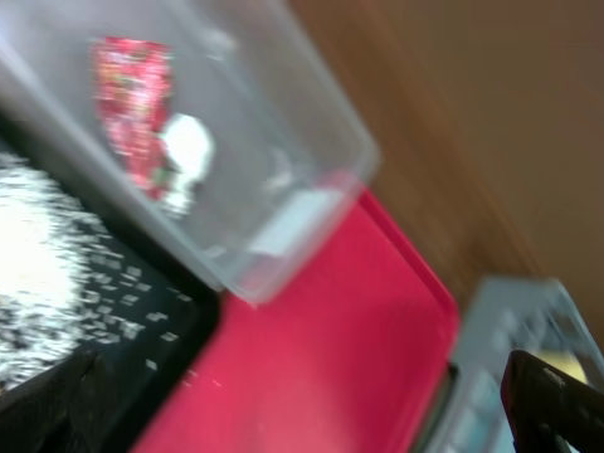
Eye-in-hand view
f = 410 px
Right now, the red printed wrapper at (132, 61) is 0.323 metres from the gripper tips.
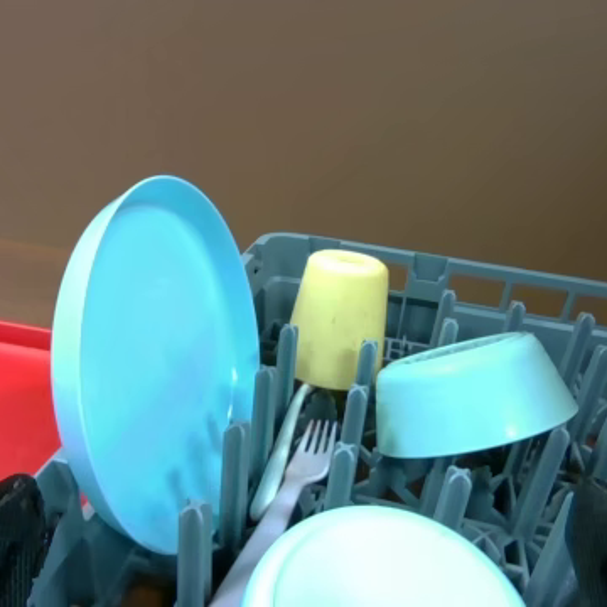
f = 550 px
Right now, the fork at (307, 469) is 0.229 metres from the gripper tips.
